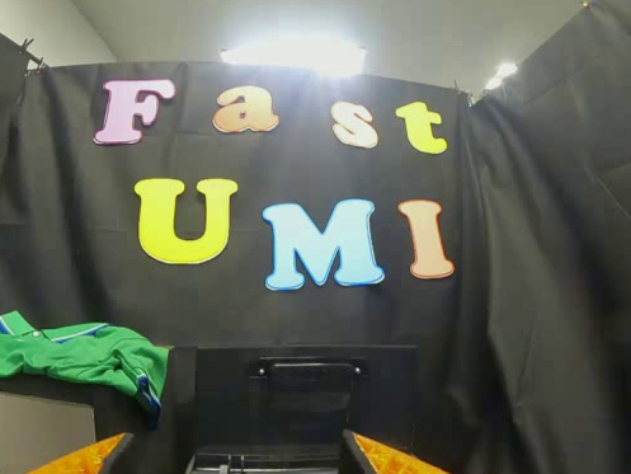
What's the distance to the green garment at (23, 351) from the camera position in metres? 0.316m.
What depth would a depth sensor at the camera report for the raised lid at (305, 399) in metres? 0.584m.
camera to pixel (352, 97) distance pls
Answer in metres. 1.484m.
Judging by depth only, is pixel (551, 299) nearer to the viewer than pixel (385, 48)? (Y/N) Y.
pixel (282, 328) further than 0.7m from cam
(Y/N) Y.
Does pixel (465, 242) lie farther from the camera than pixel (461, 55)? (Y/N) N.
